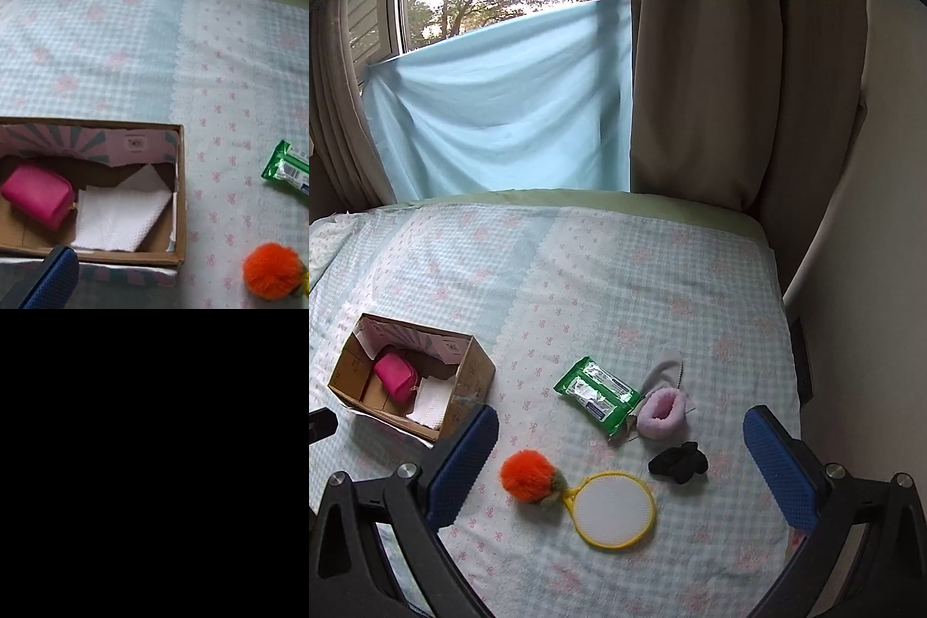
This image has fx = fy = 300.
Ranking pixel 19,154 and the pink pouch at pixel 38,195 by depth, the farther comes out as pixel 19,154.
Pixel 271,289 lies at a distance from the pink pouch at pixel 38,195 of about 31.6 cm.
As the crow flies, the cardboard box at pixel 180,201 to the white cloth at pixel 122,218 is 10.5 cm.
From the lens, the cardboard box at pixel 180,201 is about 32.6 cm away.
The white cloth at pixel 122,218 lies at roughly 39.4 cm from the camera.
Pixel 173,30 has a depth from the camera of 58.1 cm.
